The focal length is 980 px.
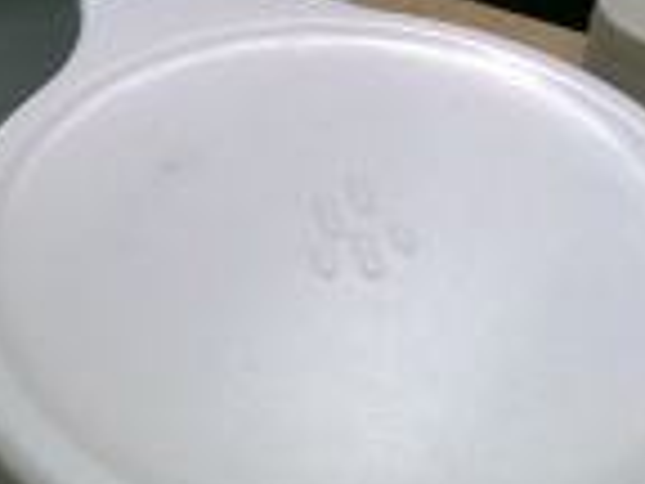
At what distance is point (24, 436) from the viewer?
0.062m

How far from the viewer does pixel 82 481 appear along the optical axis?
0.197 ft

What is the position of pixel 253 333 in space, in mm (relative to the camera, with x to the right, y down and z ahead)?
(-5, 7, 70)

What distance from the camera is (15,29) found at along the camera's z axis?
335mm

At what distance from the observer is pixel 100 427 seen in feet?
0.206

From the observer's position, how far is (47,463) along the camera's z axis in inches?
2.39

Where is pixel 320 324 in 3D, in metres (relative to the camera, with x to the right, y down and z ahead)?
(0.000, 0.006, 0.072)

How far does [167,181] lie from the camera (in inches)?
3.13

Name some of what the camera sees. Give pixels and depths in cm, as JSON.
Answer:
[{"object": "cap", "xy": [351, 306], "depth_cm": 7.4}]

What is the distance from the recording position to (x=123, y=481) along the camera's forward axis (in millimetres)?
60

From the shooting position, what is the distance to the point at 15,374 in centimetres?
6.4
